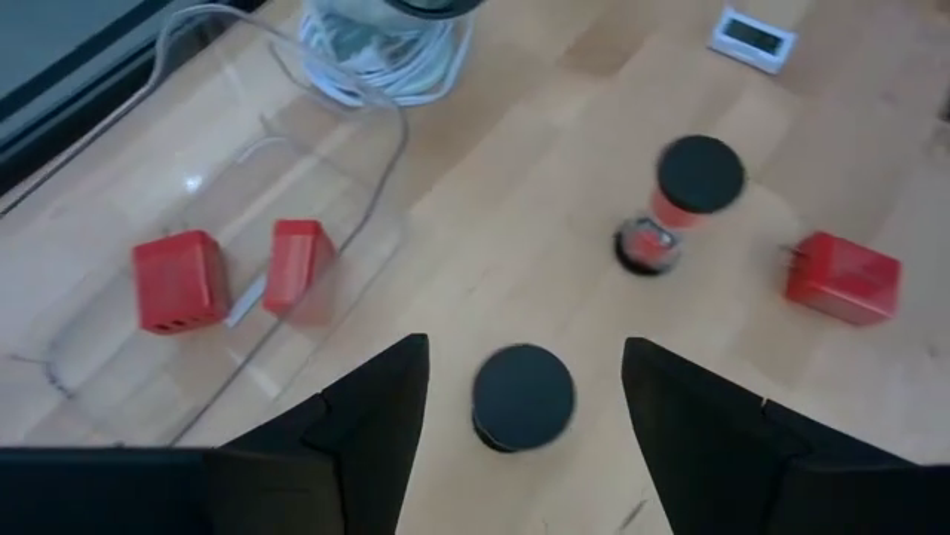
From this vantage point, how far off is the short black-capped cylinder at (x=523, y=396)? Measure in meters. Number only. 0.211
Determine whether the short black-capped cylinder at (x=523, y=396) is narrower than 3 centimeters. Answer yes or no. No
